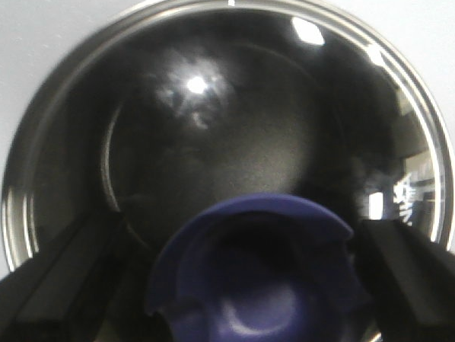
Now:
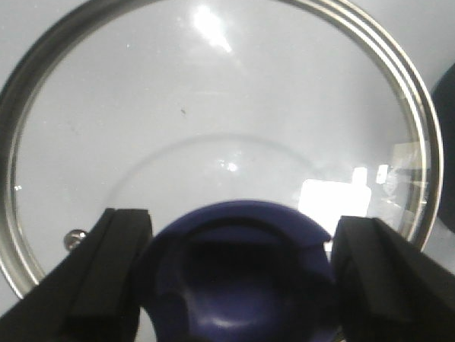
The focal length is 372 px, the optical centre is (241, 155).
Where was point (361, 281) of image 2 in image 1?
on the gripper
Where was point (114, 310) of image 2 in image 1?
on the gripper
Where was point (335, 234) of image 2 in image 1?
on the gripper
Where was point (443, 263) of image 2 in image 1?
hidden
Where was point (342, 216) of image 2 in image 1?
on the gripper
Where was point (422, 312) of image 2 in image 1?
on the gripper
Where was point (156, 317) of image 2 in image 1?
on the gripper
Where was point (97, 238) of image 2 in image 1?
on the gripper
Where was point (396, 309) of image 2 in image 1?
on the gripper
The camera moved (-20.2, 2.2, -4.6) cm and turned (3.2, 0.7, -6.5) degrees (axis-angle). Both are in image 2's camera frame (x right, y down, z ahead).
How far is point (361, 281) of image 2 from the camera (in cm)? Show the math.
In image 1: it moves with the camera, so can't triangulate
Depth by eye ~ 8.5 cm
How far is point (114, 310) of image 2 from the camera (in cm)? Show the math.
In image 1: it moves with the camera, so can't triangulate
Depth by eye ~ 7.4 cm
